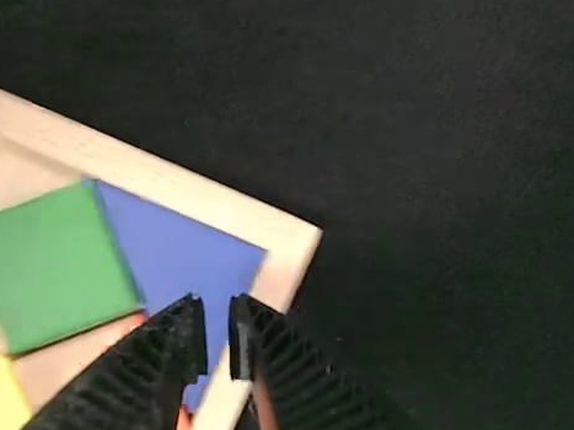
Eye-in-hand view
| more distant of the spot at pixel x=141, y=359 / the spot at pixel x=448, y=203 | spot at pixel x=448, y=203 |
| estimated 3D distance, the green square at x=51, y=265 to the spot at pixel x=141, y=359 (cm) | 4.8 |
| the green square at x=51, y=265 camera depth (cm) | 13.9 |
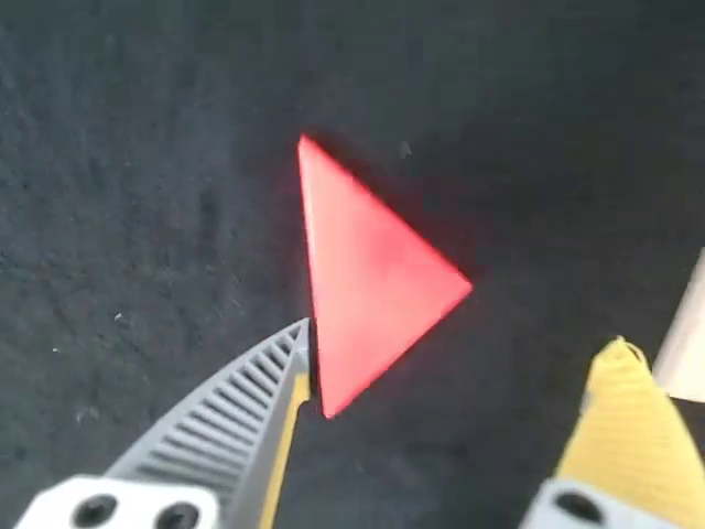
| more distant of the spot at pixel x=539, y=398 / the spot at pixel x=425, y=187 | spot at pixel x=539, y=398 |
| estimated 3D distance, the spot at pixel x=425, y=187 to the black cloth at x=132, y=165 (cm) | 9.0 |
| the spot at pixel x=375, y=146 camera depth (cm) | 15.1 |
